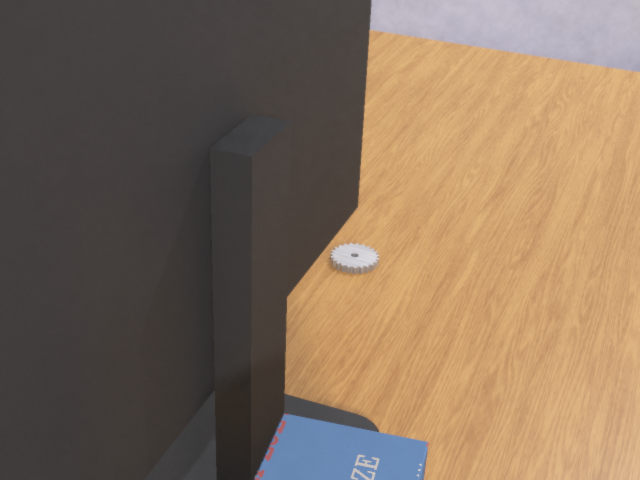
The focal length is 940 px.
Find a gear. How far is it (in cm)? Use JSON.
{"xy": [354, 258], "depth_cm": 95.2}
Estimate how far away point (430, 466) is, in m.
0.705
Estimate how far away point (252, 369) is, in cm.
57.5
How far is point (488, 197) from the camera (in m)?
1.100
